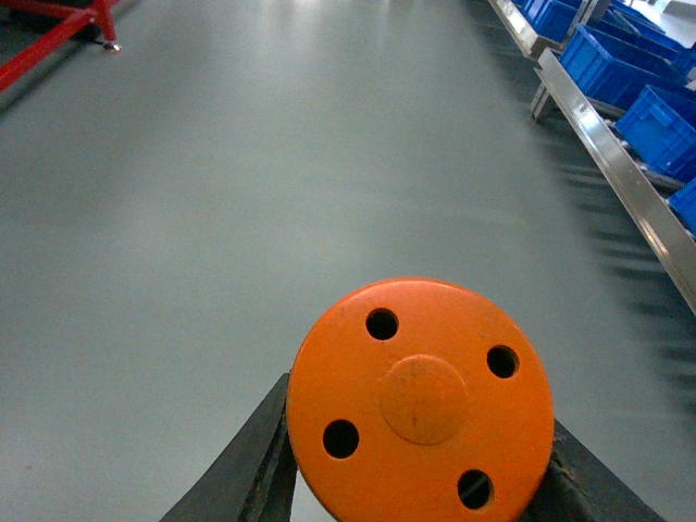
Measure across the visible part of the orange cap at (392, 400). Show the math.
Actual size ≈ 4.5 cm
Endpoints: (287, 400), (550, 400)
Apparent size = 550 − 287 = 263 px
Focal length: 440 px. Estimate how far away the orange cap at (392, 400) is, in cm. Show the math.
Distance from the camera = focal length × actual size ÷ apparent size = 440 × 4.5 ÷ 263 = 7.5 cm
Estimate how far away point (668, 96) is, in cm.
163.4
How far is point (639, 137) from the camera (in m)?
1.581
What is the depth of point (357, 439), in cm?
7.0
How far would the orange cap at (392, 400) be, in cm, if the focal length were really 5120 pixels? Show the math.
Distance from the camera = focal length × actual size ÷ apparent size = 5120 × 4.5 ÷ 263 = 87.6 cm
